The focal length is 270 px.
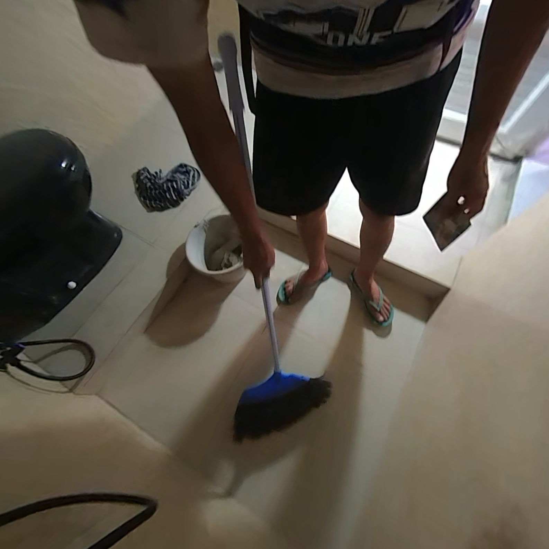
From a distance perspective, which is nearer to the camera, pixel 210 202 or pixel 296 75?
pixel 296 75

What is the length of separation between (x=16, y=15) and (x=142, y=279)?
1033 mm

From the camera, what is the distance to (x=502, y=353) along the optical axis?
0.61 metres

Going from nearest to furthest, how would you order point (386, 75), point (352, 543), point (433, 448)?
point (386, 75) < point (433, 448) < point (352, 543)

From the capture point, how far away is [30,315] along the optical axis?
985mm

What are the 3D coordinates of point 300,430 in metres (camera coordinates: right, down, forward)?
(0.097, 0.587, 1.023)

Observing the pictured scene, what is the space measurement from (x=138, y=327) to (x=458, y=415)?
106.0 cm

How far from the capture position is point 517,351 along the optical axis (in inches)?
22.10

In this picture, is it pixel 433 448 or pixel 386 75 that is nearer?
pixel 386 75

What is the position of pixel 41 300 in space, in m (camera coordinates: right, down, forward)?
(-0.871, 0.099, 1.017)

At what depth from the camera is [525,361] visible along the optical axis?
20.64 inches

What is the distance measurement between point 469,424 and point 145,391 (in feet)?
3.51

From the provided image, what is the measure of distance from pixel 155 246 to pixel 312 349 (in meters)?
0.77

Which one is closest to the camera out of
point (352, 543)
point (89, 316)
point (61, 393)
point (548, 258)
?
point (548, 258)

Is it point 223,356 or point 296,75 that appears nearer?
point 296,75

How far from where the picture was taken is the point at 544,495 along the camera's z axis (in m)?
0.38

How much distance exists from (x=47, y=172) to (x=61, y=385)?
681 millimetres

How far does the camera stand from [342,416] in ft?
3.35

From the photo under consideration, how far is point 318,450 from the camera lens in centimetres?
97.5

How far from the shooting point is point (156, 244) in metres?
1.16

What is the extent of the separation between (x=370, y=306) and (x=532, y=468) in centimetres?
69.7

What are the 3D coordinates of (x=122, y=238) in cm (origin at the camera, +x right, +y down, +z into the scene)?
(-66.5, -15.6, 118.8)

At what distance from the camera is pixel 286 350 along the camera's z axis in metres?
1.07
